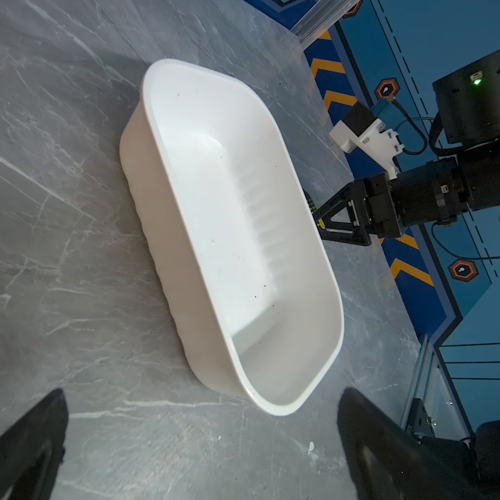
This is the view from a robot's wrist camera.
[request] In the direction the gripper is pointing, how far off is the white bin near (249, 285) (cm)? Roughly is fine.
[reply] 17
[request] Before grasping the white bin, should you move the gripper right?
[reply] yes
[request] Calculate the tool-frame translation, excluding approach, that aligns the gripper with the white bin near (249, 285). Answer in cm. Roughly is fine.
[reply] right 4; down 7
